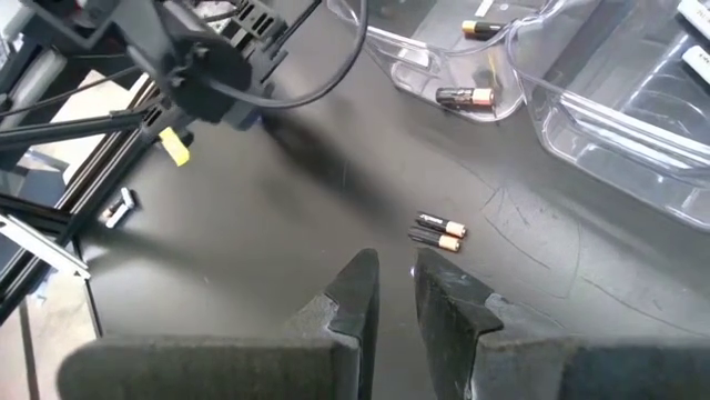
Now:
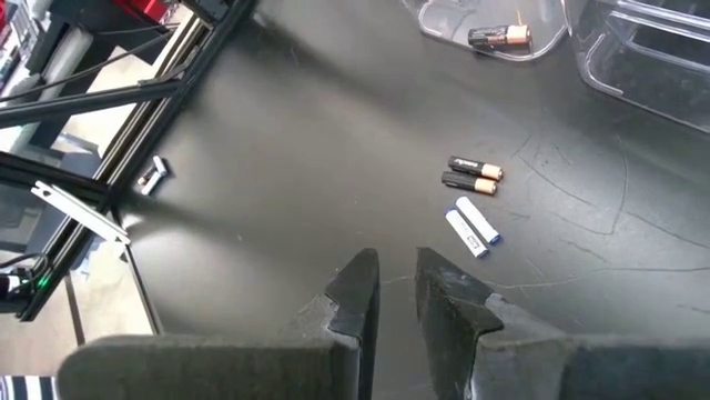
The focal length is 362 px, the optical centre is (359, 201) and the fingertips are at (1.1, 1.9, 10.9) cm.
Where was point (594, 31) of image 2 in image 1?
[546, 104]
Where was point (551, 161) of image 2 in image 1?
[512, 221]
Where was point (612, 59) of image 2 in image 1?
[564, 132]
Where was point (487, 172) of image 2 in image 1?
[451, 230]
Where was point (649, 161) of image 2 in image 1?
[600, 228]
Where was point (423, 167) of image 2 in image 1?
[390, 220]
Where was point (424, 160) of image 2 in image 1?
[391, 212]
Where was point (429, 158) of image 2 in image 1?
[396, 209]
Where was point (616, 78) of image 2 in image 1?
[569, 148]
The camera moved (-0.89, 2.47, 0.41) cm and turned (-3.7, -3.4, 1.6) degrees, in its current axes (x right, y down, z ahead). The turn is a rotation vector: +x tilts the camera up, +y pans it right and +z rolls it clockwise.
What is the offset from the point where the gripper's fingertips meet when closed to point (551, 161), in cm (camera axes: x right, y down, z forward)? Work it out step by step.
Same point in image 1: (512, 221)
Lens distortion: small
Without the rotation = (512, 221) rotated by (3.7, 3.4, -1.6) degrees = (538, 193)
Parallax in y = 193 - 161 = 32 px
Pixels from centre = 193 - 201 = -8 px
Depth = (focal length * move down - pixels from centre * move ahead) / parallax = (362 * 2.47 - (-8) * 0.41) / 32 = (894.14 - (-3.28)) / 32 = 897.42 / 32 = 28.0 cm
Right of the camera = (x - centre x) * depth / focal length = (551 - 359) * 28.0 / 362 = 14.9 cm
Down from the camera = (y - centre y) * depth / focal length = (161 - 201) * 28.0 / 362 = -3.1 cm
From the fingertips = (right, down, depth) - fingertips = (14.9, -3.1, 28.0) - (1.1, 1.9, 10.9) = (13.8, -5.0, 17.1) cm
Would the fingertips close on that exact spot? no
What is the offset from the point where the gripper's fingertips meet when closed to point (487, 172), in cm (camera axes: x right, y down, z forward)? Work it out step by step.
Same point in image 1: (451, 230)
Lens distortion: small
Without the rotation = (451, 230) rotated by (3.7, 3.4, -1.6) degrees = (474, 204)
Parallax in y = 204 - 172 = 32 px
Pixels from centre = 204 - 201 = 3 px
Depth = (focal length * move down - pixels from centre * move ahead) / parallax = (362 * 2.47 - 3 * 0.41) / 32 = (894.14 - 1.23) / 32 = 892.91 / 32 = 27.9 cm
Right of the camera = (x - centre x) * depth / focal length = (487 - 359) * 27.9 / 362 = 9.9 cm
Down from the camera = (y - centre y) * depth / focal length = (172 - 201) * 27.9 / 362 = -2.2 cm
From the fingertips = (right, down, depth) - fingertips = (9.9, -2.2, 27.9) - (1.1, 1.9, 10.9) = (8.8, -4.1, 17.0) cm
Would the fingertips close on that exact spot? no
